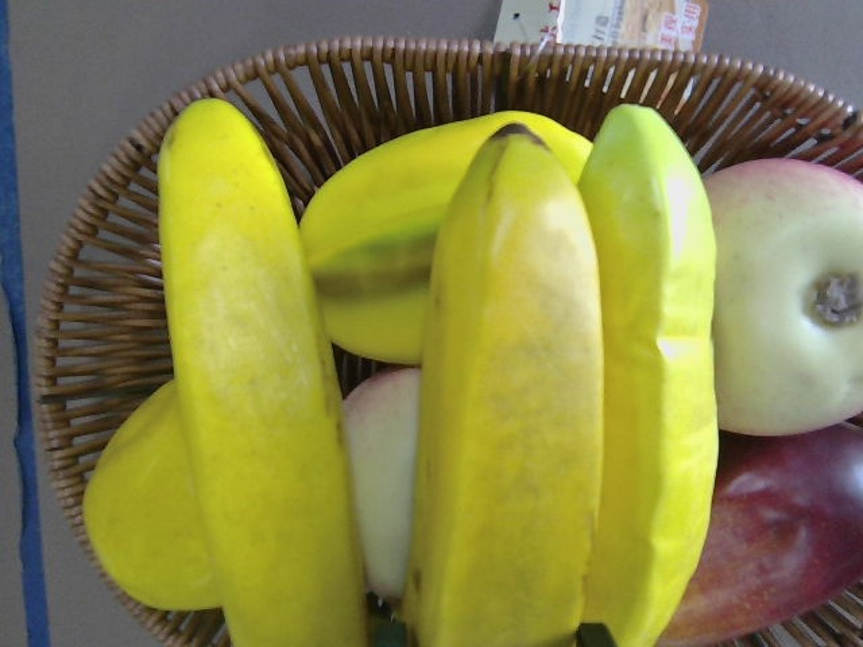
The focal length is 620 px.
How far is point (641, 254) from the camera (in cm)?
14.1
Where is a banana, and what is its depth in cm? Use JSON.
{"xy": [510, 410], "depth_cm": 12.5}
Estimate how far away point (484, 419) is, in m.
0.12
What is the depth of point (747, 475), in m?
0.19
